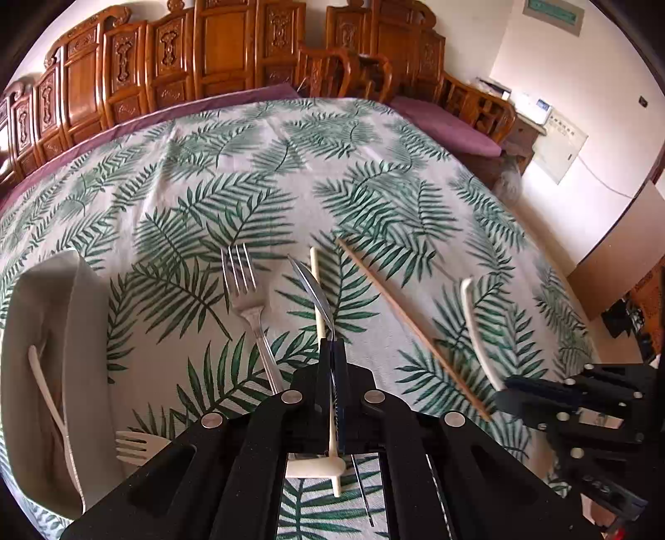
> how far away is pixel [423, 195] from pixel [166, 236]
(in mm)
About 307 millimetres.
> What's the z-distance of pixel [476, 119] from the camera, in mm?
About 932 millimetres.
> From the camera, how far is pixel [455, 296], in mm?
About 222 millimetres.
